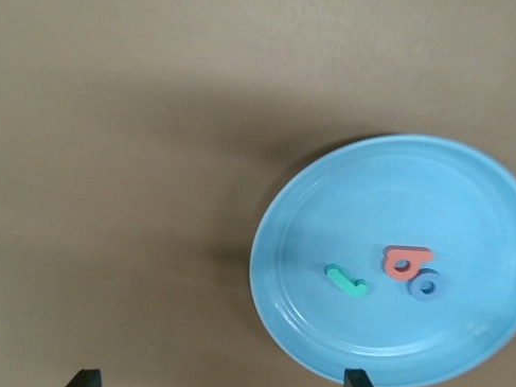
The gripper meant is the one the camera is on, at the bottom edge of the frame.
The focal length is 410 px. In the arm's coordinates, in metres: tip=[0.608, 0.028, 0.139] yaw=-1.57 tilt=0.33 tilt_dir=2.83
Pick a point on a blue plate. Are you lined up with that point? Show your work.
Blue plate: at (335, 305)
Where the gripper would land: (254, 240)
Gap right in the image: about 0.060 m
Gap up in the image: about -0.058 m
Image right, in the arm's axes = (cos(yaw), sin(yaw)) = (cos(-1.57), sin(-1.57)) = (0.001, -1.000)
Image up, in the arm's axes = (-sin(yaw), cos(yaw)) = (1.000, 0.001)
Move = gap right * image right + gap up * image up = 0.060 * (0.001, -1.000) + (-0.058) * (1.000, 0.001) = (-0.058, -0.060) m
Target = tip + move = (0.608, 0.028) + (-0.058, -0.060) = (0.550, -0.032) m
Length of the move = sqrt((-0.058)^2 + (-0.060)^2) = 0.083 m
Lined up (within 0.02 m)? 0.083 >= 0.02, so no
